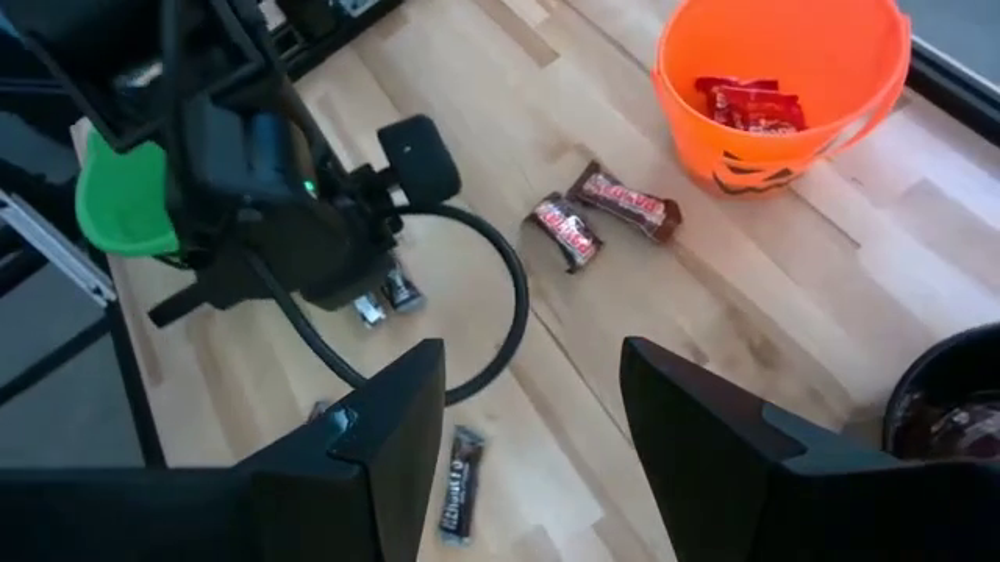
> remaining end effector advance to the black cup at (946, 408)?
16.0 cm
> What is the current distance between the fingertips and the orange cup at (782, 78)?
42.9 cm
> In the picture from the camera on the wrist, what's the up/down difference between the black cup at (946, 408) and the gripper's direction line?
12.3 cm down
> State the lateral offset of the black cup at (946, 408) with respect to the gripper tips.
25.7 cm right
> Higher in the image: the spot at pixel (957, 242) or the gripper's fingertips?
the spot at pixel (957, 242)
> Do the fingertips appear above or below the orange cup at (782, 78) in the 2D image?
below
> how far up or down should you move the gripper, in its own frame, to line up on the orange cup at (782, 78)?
6.5 cm up
